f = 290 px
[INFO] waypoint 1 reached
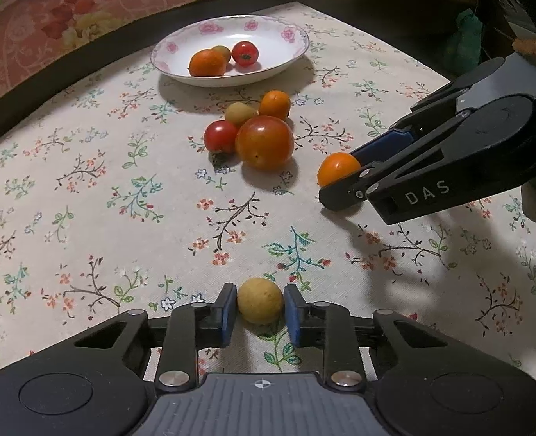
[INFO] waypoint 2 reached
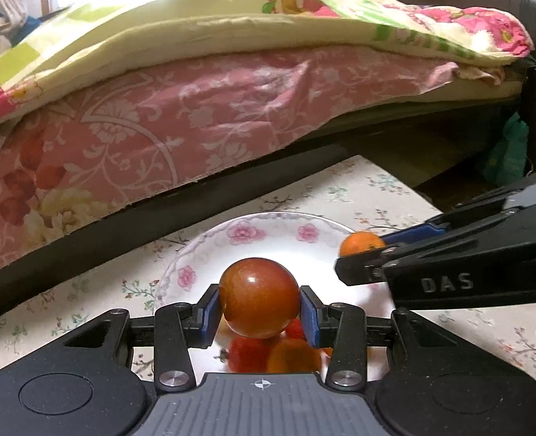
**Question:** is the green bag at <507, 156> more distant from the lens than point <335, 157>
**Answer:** Yes.

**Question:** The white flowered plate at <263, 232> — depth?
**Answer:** 0.256 meters.

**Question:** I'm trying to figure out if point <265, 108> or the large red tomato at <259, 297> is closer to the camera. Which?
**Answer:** The large red tomato at <259, 297>.

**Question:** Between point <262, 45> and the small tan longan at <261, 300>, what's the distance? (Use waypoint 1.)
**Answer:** 0.311 meters.

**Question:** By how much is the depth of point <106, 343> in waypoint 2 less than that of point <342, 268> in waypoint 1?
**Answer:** 0.104 meters.

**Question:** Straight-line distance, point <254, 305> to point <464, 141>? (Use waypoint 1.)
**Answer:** 0.120 meters.

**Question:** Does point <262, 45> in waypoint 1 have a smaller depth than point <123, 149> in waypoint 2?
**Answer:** No.

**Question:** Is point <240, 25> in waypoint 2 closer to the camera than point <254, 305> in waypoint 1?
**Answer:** No.

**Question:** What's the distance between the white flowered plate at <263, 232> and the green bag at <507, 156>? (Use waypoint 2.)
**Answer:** 0.998 meters.

